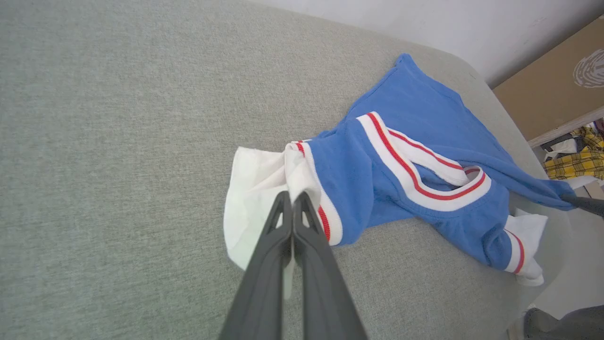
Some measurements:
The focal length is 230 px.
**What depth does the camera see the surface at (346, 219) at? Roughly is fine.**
It's about 17 cm away.

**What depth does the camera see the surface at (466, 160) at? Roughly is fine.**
It's about 28 cm away.

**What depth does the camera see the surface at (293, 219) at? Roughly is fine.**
It's about 8 cm away.

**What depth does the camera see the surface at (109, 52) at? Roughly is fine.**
It's about 19 cm away.

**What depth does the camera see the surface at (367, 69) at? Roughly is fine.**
It's about 32 cm away.

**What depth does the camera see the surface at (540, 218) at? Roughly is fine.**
It's about 27 cm away.

